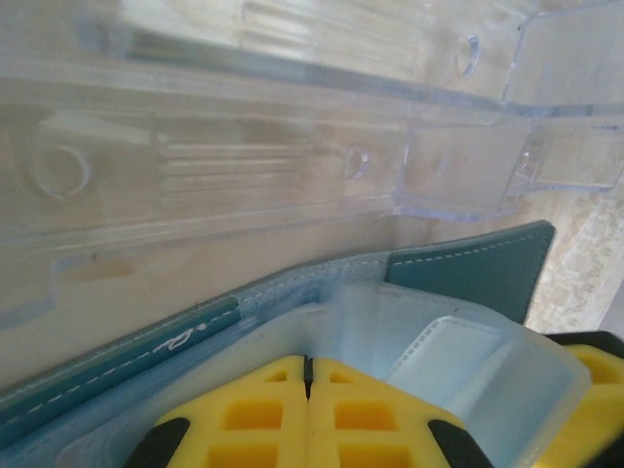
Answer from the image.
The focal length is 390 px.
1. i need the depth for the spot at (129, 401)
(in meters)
0.069 meters
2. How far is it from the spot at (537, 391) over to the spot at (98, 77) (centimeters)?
10.5 centimeters
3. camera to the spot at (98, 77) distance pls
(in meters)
0.055 meters
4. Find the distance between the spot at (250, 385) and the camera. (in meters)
0.075 meters
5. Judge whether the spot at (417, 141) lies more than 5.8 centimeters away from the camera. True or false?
True
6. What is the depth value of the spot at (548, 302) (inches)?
10.9 inches
